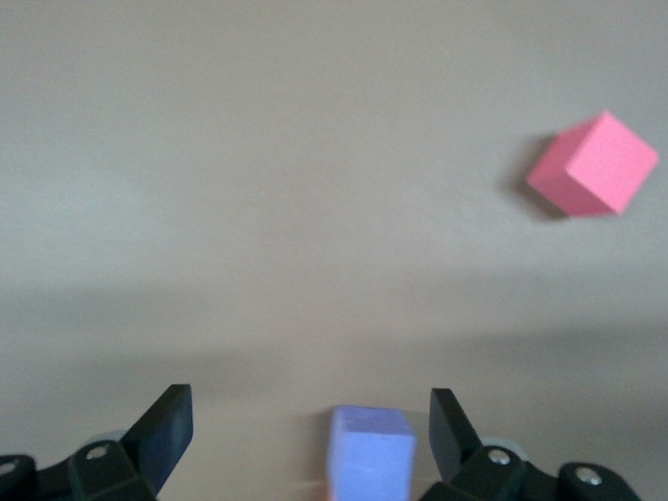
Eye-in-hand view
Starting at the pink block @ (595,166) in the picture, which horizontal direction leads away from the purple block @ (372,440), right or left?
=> right
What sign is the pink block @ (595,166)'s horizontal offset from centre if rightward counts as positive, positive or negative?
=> positive
